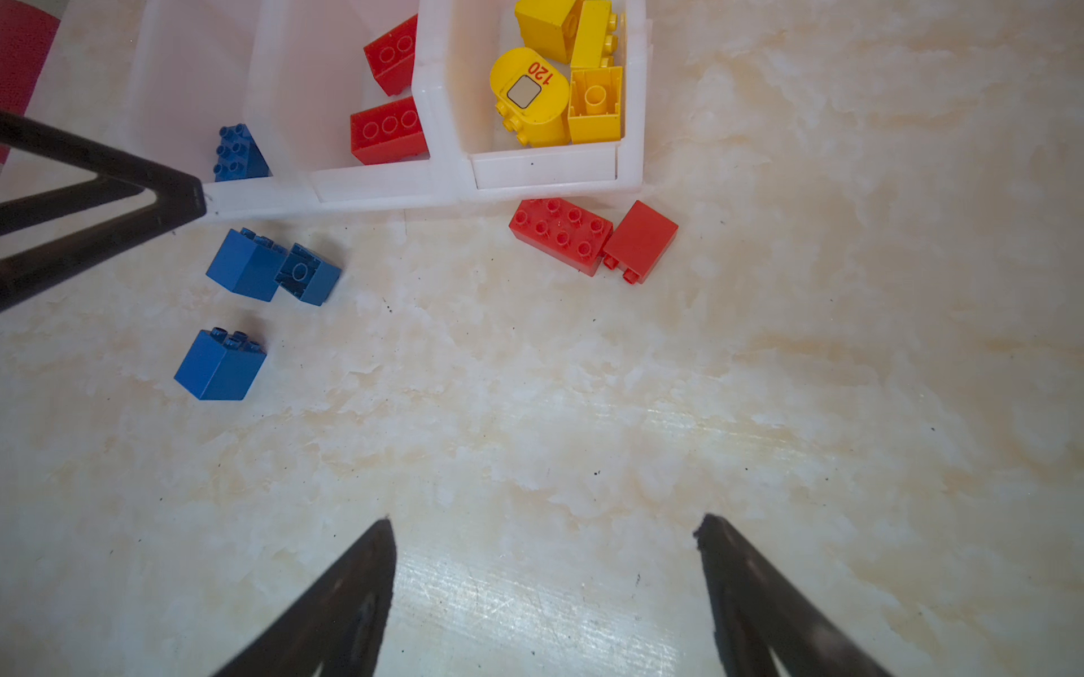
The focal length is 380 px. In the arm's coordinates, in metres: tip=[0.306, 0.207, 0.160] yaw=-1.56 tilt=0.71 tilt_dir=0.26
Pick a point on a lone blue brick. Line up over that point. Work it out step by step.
Lone blue brick: pixel (221, 366)
Going straight down, the gripper lands at: (594, 472)
Offset right in the image ≈ -0.265 m
Offset up in the image ≈ 0.064 m
Image right, in the arm's axes = (cos(yaw), sin(yaw)) = (cos(-1.56), sin(-1.56)) = (0.011, -1.000)
Image up, in the arm's axes = (-sin(yaw), cos(yaw)) = (1.000, 0.011)
Move = offset right × image right + offset up × image up = -0.265 × (0.011, -1.000) + 0.064 × (1.000, 0.011) = (0.061, 0.266) m
New position = tip + move = (0.306, 0.207) + (0.061, 0.266) = (0.367, 0.473) m
Length of the move = √(0.061² + 0.266²) = 0.273 m
Lined up already (within 0.02 m)? 0.273 ≥ 0.02, so no
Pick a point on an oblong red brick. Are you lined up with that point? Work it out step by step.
Oblong red brick: pixel (559, 234)
Going straight down, the gripper lands at: (594, 472)
Offset right in the image ≈ -0.017 m
Offset up in the image ≈ 0.140 m
Image right, in the arm's axes = (cos(yaw), sin(yaw)) = (cos(-1.56), sin(-1.56)) = (0.011, -1.000)
Image up, in the arm's axes = (-sin(yaw), cos(yaw)) = (1.000, 0.011)
Move = offset right × image right + offset up × image up = -0.017 × (0.011, -1.000) + 0.140 × (1.000, 0.011) = (0.140, 0.019) m
New position = tip + move = (0.306, 0.207) + (0.140, 0.019) = (0.446, 0.226) m
Length of the move = √(0.140² + 0.019²) = 0.141 m
Lined up (within 0.02 m)? 0.141 ≥ 0.02, so no
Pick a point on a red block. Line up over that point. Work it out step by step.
Red block: pixel (639, 241)
Going straight down, the gripper lands at: (594, 472)
Offset right in the image ≈ 0.032 m
Offset up in the image ≈ 0.134 m
Image right, in the arm's axes = (cos(yaw), sin(yaw)) = (cos(-1.56), sin(-1.56)) = (0.011, -1.000)
Image up, in the arm's axes = (-sin(yaw), cos(yaw)) = (1.000, 0.011)
Move = offset right × image right + offset up × image up = 0.032 × (0.011, -1.000) + 0.134 × (1.000, 0.011) = (0.134, -0.031) m
New position = tip + move = (0.306, 0.207) + (0.134, -0.031) = (0.440, 0.176) m
Length of the move = √(0.134² + (-0.031)²) = 0.138 m
Lined up already (within 0.02 m)? 0.138 ≥ 0.02, so no
